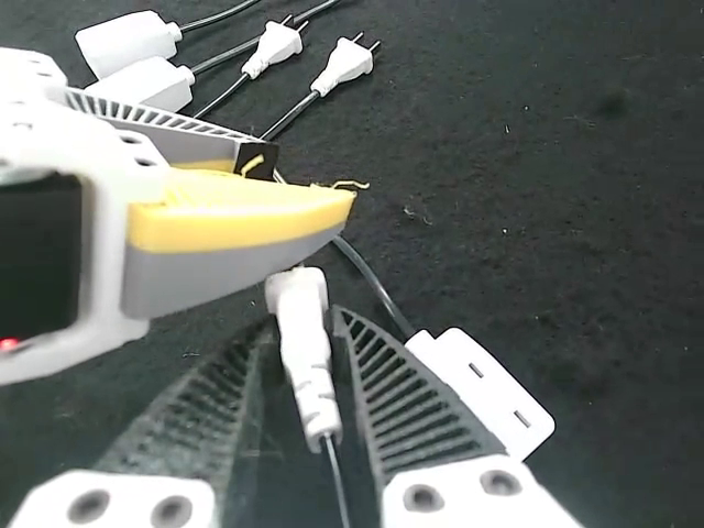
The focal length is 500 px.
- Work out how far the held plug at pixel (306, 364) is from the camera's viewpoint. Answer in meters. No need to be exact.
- 0.11 meters
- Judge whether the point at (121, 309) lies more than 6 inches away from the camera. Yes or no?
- no
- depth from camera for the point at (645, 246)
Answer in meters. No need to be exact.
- 0.22 meters
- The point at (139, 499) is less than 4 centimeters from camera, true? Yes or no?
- no
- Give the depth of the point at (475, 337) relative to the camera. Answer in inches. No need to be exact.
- 8 inches
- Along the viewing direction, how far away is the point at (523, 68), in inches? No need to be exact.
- 11 inches
